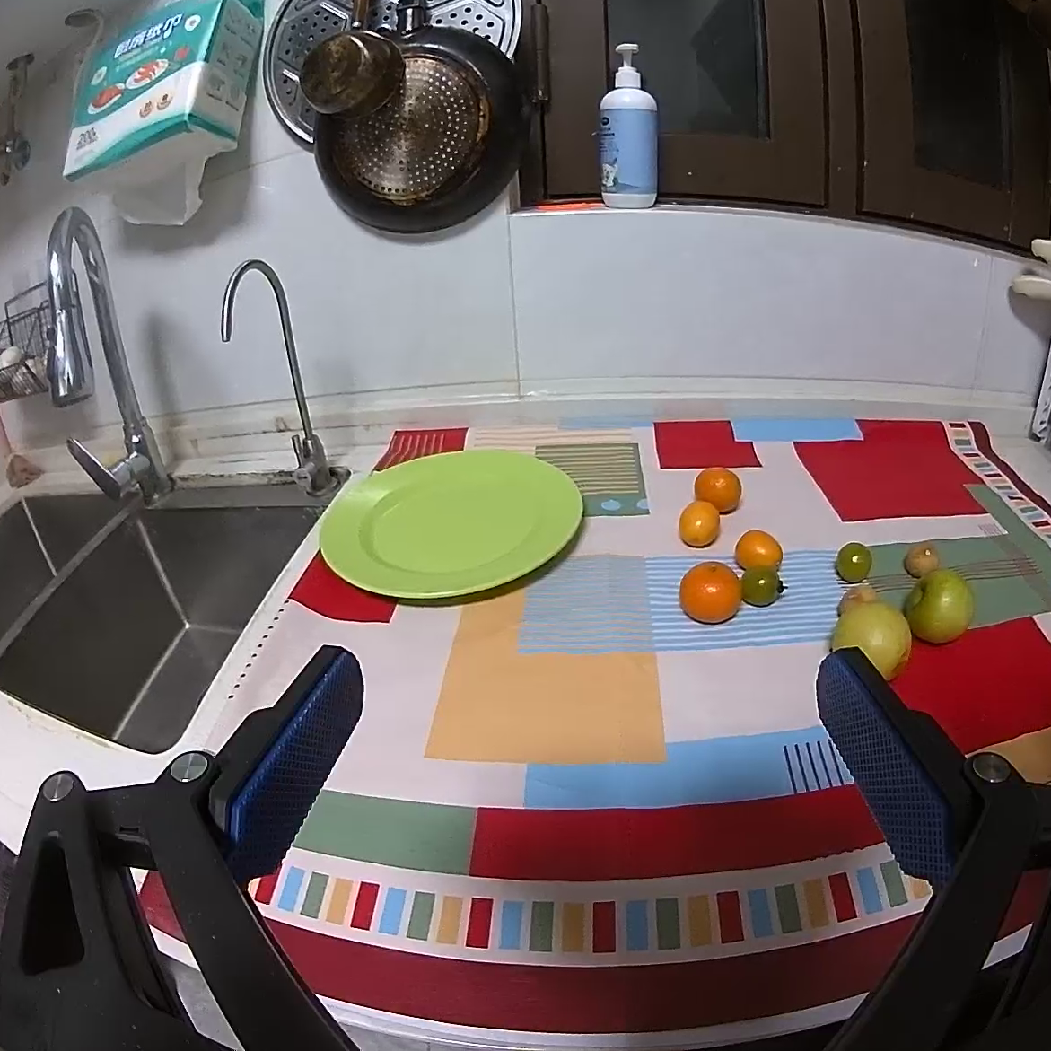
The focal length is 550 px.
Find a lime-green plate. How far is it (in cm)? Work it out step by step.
Pixel: (459, 521)
Endpoints: (321, 550), (582, 498)
Size in pixels = sqrt((582 - 321)**2 + (550 - 498)**2) = 266 px
Physical size ~ 21.4 cm
Depth = focal length * physical size / size in pixels = 550 * 21.4 / 266 = 44.2 cm
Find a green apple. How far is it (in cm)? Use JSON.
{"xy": [942, 603], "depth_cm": 29.1}
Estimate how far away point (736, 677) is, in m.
0.303
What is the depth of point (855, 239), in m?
0.508
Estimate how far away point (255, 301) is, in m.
0.535
